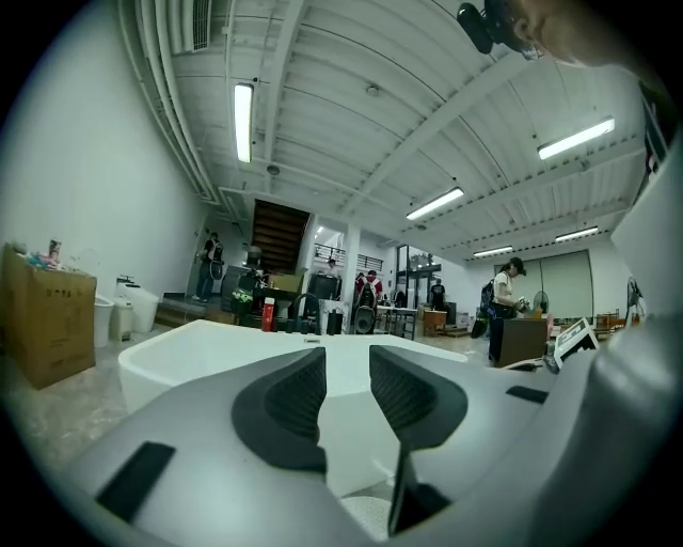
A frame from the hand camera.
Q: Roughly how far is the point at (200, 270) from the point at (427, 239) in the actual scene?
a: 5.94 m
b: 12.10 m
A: a
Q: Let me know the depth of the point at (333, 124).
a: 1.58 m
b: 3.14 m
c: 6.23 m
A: a
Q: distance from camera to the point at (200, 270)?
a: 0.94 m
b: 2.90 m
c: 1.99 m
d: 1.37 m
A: b
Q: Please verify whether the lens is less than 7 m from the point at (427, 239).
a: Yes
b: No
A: a
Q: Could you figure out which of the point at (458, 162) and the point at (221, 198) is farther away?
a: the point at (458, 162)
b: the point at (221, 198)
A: b
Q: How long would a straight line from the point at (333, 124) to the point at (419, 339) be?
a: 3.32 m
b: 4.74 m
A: b
